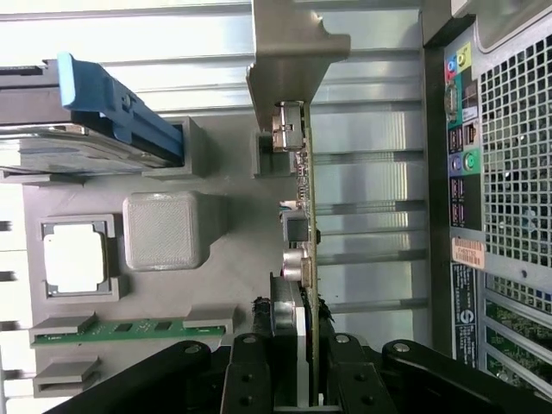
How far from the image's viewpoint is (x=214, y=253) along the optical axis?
0.853 ft

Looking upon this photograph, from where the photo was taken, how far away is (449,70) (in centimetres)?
23.8

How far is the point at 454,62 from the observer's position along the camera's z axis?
234 millimetres

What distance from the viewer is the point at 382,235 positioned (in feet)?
0.878

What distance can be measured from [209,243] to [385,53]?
218 mm

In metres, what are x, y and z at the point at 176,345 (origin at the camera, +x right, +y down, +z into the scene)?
(-0.030, 0.041, 0.104)

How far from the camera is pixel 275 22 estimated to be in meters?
0.090

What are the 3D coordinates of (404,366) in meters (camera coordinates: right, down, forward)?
(0.037, 0.045, 0.096)

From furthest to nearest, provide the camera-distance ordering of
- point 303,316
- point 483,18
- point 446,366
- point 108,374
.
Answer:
point 108,374 → point 483,18 → point 303,316 → point 446,366

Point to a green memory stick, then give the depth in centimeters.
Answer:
(130, 328), 24.7 centimeters

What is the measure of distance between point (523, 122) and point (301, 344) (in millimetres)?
162

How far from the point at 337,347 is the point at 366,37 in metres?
0.242

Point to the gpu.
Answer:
(308, 195)

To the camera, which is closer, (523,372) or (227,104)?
(523,372)

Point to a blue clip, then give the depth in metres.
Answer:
(121, 99), 0.128 metres

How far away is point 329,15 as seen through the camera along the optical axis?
26.1 centimetres

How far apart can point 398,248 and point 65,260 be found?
0.819 feet

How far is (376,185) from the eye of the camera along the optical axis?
26.6 cm

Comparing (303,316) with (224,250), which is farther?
(224,250)

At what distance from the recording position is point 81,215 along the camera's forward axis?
24.9 centimetres
